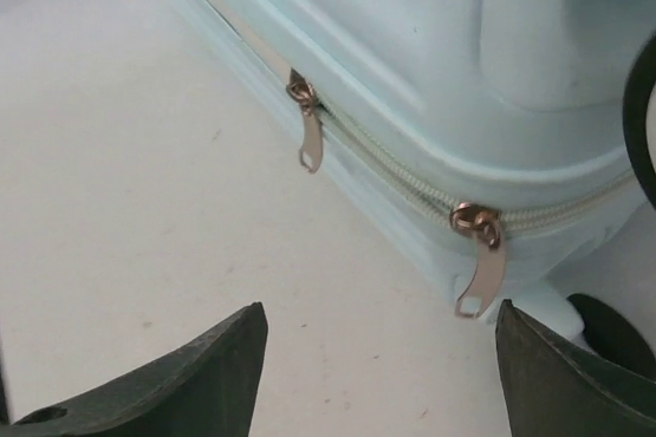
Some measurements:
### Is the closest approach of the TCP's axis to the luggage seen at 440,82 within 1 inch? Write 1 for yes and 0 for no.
0

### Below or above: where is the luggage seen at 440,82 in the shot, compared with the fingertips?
above

